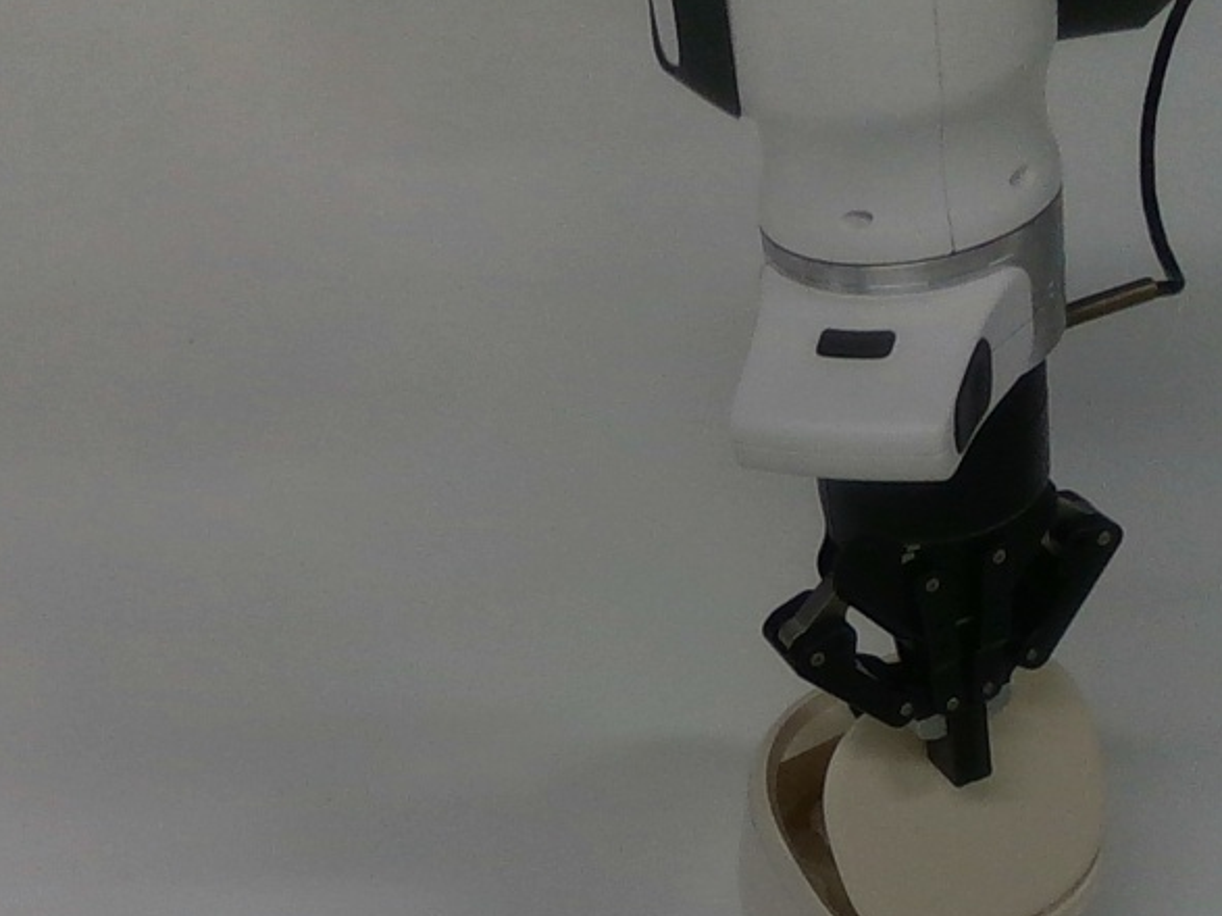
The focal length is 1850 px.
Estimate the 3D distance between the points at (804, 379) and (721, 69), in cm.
10.4
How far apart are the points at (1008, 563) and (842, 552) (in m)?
0.057
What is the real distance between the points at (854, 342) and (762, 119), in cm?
6.7
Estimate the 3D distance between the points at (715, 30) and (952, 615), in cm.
20.4
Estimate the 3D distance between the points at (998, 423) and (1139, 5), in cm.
14.5
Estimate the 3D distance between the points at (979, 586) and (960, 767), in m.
0.081
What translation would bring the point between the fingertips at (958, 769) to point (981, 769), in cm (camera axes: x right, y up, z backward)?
0.6, 0.1, 1.2
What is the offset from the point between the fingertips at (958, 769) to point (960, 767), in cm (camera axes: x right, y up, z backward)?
-0.2, 0.2, 1.6
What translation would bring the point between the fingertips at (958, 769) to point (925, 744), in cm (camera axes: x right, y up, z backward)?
-1.5, 1.0, 1.6
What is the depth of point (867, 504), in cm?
57.5
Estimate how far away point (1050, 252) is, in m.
0.527
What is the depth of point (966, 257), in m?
0.509
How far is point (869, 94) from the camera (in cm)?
48.0
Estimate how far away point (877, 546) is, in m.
0.596
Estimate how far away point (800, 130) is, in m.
0.500
